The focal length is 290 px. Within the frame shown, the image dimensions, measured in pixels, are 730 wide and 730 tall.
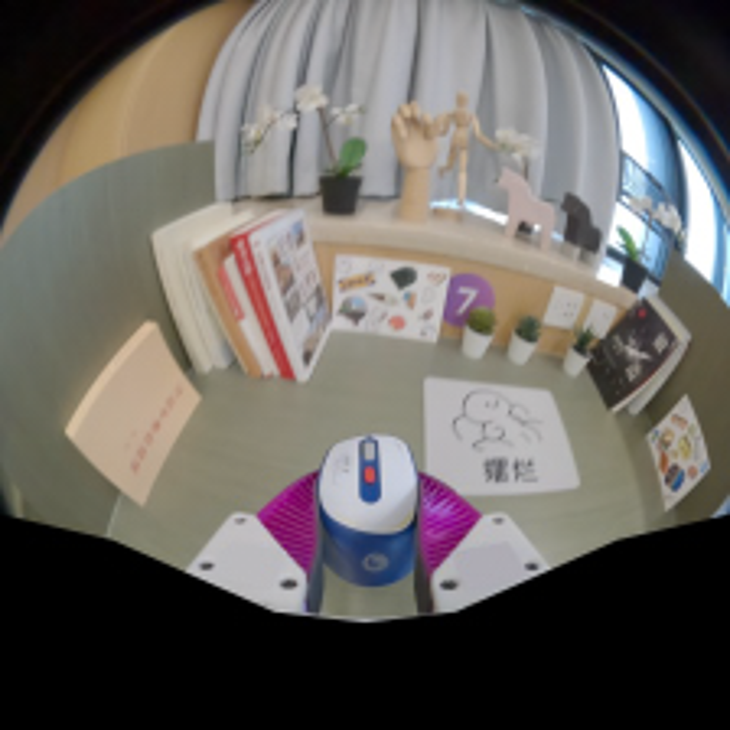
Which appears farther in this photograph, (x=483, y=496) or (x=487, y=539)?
(x=483, y=496)

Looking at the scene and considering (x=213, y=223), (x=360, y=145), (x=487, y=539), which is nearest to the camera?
(x=487, y=539)

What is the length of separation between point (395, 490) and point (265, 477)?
0.855 ft

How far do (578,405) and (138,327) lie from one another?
0.77 meters

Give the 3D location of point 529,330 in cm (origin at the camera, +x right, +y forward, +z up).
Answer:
(31.5, 48.2, 6.4)

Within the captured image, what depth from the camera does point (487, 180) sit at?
691 mm

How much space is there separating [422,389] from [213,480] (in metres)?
0.34

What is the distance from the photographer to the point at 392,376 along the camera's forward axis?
1.556 feet

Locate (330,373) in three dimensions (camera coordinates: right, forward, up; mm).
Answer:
(-58, 472, -15)

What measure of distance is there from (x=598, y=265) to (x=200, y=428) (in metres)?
0.90

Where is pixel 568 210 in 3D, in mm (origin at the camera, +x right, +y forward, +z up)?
(427, 411, 324)

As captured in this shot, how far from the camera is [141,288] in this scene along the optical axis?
29.6 centimetres

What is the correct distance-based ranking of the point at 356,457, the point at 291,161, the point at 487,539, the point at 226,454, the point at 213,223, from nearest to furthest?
the point at 487,539 → the point at 356,457 → the point at 226,454 → the point at 213,223 → the point at 291,161

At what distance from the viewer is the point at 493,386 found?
46.9 centimetres

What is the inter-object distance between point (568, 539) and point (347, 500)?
36.3cm

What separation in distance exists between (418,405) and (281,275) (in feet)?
0.91

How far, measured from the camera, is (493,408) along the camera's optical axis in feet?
1.40

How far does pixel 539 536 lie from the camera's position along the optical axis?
26.4 centimetres

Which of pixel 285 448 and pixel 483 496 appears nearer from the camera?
pixel 483 496

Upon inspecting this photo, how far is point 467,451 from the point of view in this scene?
36.8 cm

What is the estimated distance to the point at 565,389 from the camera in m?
0.47

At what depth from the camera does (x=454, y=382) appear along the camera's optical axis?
0.47m

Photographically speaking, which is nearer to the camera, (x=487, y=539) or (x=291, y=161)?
(x=487, y=539)
